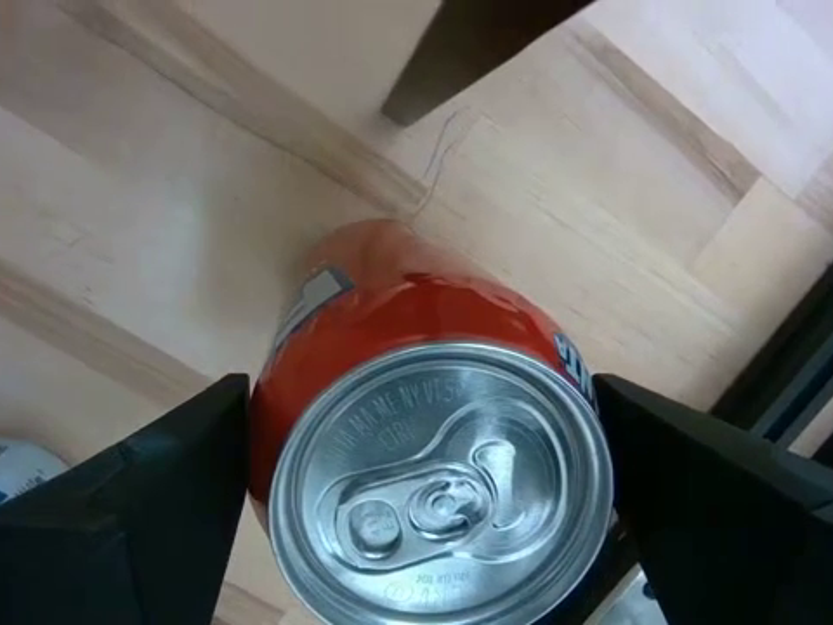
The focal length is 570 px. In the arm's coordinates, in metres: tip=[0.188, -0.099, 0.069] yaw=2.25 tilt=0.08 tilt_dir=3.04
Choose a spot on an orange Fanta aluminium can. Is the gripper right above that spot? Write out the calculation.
Orange Fanta aluminium can: pixel (429, 460)
Spot straight below the gripper: (441, 406)
Error right in the image ≈ -0.005 m
Error up in the image ≈ 0.002 m
Image right, in the arm's axes = (cos(yaw), sin(yaw)) = (cos(2.25), sin(2.25)) = (-0.628, 0.778)
Image up, in the arm's axes = (-sin(yaw), cos(yaw)) = (-0.778, -0.628)
Move = error right * image right + error up * image up = -0.005 * (-0.628, 0.778) + 0.002 * (-0.778, -0.628) = (0.002, -0.005) m
Goal = tip + move = (0.188, -0.099) + (0.002, -0.005) = (0.190, -0.104) m
Distance to move = sqrt(0.002^2 + (-0.005)^2) = 0.005 m
Lined up (within 0.02 m)? 0.005 < 0.02, so yes
